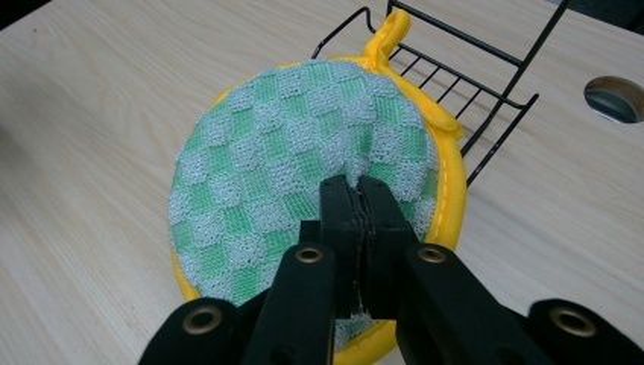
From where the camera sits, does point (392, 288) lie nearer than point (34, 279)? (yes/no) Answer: Yes.
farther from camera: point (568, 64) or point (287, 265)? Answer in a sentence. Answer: The more distant is point (568, 64).
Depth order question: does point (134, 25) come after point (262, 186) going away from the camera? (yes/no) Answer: Yes.
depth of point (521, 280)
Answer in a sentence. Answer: Its depth is about 21 centimetres.
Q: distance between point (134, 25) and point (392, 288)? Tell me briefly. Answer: About 41 centimetres.
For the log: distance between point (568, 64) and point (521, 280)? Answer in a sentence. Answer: The distance is about 20 centimetres.
